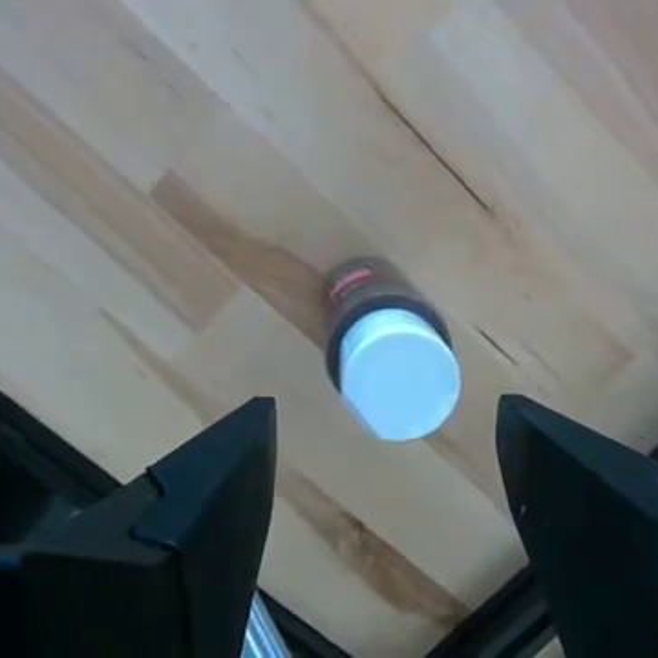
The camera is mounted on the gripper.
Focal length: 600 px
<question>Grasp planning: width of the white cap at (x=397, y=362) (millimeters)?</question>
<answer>31 mm</answer>
